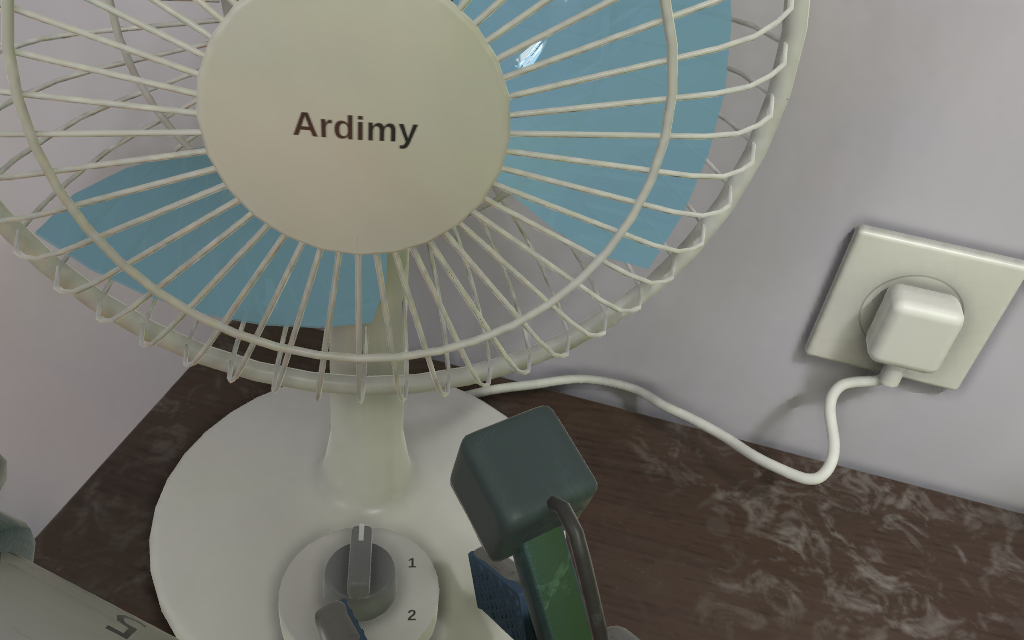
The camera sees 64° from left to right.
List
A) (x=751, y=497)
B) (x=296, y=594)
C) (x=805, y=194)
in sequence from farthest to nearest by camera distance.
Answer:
1. (x=751, y=497)
2. (x=805, y=194)
3. (x=296, y=594)

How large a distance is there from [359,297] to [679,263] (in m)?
0.12

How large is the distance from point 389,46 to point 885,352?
1.072 feet

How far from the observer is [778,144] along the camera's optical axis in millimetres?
411

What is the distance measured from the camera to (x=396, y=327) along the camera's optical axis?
0.34m

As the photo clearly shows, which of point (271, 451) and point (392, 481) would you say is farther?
point (271, 451)

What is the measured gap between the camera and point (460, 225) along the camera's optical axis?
236 mm

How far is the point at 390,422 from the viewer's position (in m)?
0.38

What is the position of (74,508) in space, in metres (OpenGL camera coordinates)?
(-0.225, -0.097, -0.425)

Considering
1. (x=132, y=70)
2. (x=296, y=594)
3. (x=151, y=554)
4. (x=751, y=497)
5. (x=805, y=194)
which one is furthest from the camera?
(x=751, y=497)

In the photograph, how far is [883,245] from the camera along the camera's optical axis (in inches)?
16.44

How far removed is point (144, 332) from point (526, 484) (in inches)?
7.01

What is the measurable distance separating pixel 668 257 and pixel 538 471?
0.15 m

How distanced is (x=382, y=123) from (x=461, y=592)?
0.816 feet

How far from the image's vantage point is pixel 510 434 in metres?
0.18

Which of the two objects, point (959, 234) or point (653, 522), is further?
point (653, 522)

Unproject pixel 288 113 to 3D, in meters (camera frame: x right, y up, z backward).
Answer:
(-0.056, 0.052, -0.207)

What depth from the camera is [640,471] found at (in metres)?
0.49

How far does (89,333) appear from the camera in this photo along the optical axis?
0.63 m

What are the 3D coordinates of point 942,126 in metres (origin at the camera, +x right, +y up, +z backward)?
(0.201, 0.091, -0.387)

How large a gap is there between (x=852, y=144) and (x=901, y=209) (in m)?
0.04

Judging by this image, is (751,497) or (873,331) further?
(751,497)

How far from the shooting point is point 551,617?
0.18 meters
